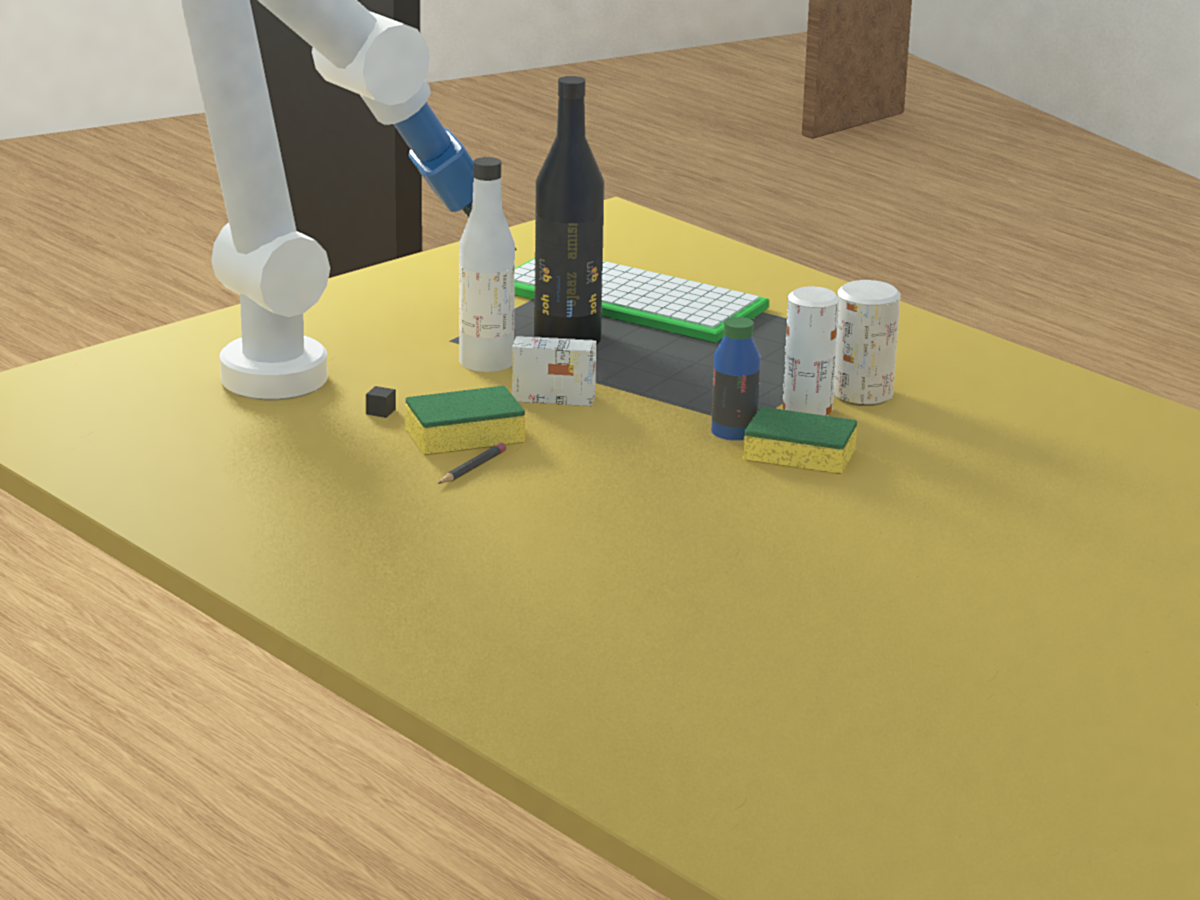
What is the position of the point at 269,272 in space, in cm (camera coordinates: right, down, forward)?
(-34.3, -18.4, 272.4)

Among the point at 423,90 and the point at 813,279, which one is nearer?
the point at 423,90

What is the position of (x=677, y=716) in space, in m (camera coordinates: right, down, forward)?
(0.065, 0.223, 2.200)

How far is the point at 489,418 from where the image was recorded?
2674mm

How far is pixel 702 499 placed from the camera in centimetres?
258.7

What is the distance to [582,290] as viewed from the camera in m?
2.90

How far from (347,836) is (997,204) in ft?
9.34

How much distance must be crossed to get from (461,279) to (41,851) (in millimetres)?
1044

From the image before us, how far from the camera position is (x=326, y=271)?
9.095 feet

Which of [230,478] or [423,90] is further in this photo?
[423,90]

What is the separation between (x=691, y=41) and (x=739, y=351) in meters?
4.30

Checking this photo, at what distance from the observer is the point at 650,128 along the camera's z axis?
6.23m

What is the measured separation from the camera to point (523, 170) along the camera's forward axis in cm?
592.4

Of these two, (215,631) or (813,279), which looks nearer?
(813,279)

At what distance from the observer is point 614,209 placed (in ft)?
11.06

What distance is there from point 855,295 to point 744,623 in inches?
21.25

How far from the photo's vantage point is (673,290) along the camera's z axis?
3061 millimetres
